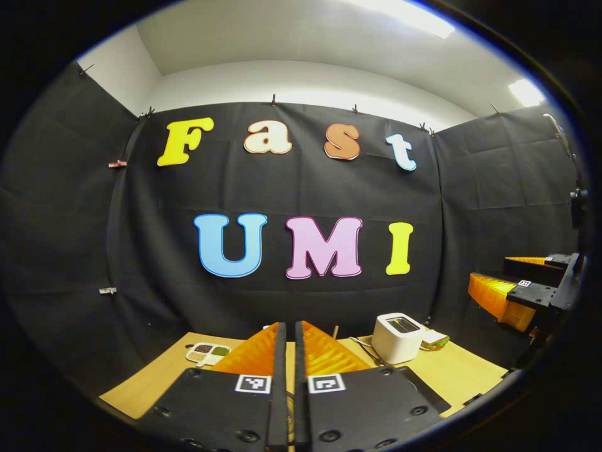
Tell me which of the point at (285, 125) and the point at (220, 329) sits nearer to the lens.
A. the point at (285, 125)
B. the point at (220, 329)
B. the point at (220, 329)
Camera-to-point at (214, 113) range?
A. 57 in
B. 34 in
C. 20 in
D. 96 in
B. 34 in
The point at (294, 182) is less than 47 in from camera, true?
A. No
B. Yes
B. Yes
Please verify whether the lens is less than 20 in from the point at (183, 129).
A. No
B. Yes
A. No
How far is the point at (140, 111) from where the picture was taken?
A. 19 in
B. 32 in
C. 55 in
B. 32 in
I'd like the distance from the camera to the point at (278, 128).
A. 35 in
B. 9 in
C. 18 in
A. 35 in
